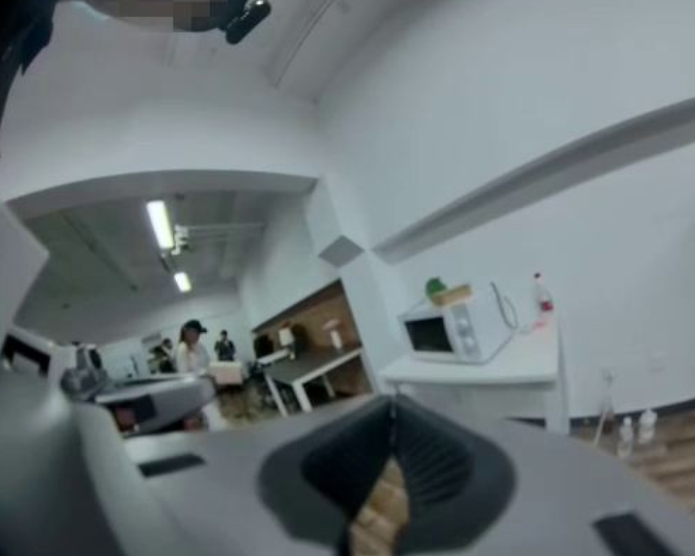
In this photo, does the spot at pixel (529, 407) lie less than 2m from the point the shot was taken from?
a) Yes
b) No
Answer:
a
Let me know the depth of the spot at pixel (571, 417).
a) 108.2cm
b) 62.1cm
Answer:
b
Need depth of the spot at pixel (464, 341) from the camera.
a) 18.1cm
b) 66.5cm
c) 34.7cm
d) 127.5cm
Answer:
b
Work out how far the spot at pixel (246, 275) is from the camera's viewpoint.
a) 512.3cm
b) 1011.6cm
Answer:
a
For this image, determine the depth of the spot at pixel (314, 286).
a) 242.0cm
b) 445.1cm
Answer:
a
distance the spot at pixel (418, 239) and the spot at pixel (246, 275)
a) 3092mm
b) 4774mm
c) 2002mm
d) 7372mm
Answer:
b
